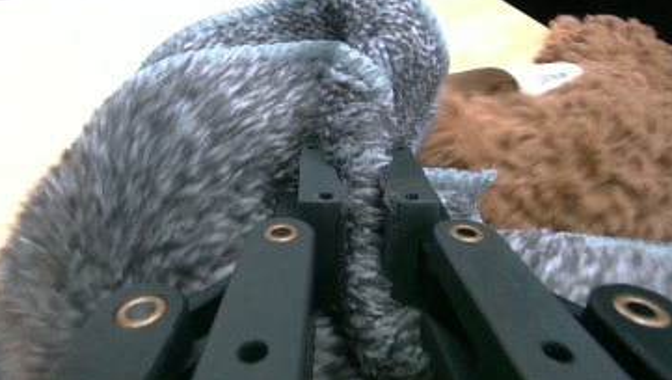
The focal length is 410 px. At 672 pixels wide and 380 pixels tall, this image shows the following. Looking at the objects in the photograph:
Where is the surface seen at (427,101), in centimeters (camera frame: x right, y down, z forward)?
(3.1, -3.0, 13.6)

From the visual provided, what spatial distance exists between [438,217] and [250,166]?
47 millimetres

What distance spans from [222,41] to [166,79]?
0.037 m

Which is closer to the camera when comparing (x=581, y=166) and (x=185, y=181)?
(x=185, y=181)

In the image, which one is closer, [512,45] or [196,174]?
[196,174]

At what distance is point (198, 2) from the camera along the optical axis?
0.384m

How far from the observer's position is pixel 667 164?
0.174m

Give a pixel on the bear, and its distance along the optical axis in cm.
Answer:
(583, 159), 16.7 cm

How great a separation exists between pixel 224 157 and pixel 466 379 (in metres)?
0.071

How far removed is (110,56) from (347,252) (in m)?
0.304

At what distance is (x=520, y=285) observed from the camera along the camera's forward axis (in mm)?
63

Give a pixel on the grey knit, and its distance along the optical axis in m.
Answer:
(211, 159), 0.099 m

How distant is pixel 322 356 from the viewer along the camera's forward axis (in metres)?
0.083

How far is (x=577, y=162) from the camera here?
0.166 meters

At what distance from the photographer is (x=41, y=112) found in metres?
0.257

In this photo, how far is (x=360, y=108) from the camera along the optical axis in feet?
0.338

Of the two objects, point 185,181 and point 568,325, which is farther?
point 185,181

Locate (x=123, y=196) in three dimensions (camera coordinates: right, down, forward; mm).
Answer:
(-51, 2, 95)

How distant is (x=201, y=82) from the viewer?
0.105m
